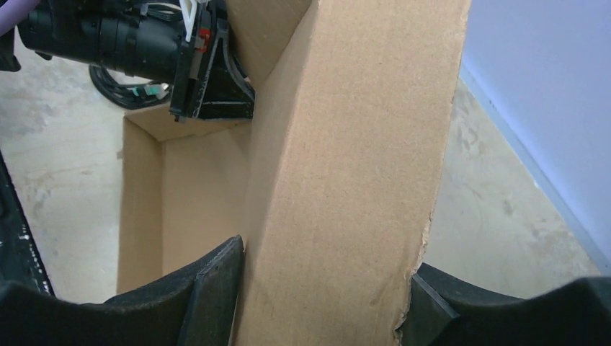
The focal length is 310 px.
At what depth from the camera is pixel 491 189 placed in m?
0.499

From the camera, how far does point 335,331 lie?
9.8 cm

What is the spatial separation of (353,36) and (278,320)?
0.331 feet

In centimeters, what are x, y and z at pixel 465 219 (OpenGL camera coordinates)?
(23.9, -6.5, -48.3)

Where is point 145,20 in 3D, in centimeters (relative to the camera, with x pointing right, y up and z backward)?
(-13.2, 12.4, -24.5)

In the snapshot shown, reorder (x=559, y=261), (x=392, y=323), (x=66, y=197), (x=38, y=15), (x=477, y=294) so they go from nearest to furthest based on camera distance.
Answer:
(x=477, y=294) → (x=392, y=323) → (x=38, y=15) → (x=66, y=197) → (x=559, y=261)

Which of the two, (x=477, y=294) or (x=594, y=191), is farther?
(x=594, y=191)

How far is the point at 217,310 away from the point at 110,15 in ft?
0.799

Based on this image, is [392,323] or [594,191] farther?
[594,191]

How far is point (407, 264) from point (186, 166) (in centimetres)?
37.8

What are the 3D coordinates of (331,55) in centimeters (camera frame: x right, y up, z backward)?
(0.7, 4.4, -11.2)

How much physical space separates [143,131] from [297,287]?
1.234 ft

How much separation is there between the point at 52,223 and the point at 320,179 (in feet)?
1.619

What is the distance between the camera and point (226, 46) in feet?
0.852

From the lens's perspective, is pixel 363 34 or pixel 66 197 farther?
pixel 66 197

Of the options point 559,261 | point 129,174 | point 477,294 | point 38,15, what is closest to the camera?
point 477,294

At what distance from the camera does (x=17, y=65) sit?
0.776 feet

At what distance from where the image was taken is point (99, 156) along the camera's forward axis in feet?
1.507

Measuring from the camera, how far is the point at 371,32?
4.47 inches

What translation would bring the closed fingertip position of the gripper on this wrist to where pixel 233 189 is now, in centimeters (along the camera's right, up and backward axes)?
(-9.8, 1.0, -25.3)

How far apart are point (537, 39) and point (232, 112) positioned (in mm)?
443

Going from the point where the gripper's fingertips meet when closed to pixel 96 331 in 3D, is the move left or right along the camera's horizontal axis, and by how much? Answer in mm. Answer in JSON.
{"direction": "left", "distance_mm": 31}

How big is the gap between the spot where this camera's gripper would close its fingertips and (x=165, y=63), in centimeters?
20.3

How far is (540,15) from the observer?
0.426 meters

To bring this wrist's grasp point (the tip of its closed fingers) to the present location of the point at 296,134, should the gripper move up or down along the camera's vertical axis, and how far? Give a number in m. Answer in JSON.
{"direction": "up", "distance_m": 0.041}

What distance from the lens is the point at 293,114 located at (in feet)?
0.356

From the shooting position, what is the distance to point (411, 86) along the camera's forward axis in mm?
110
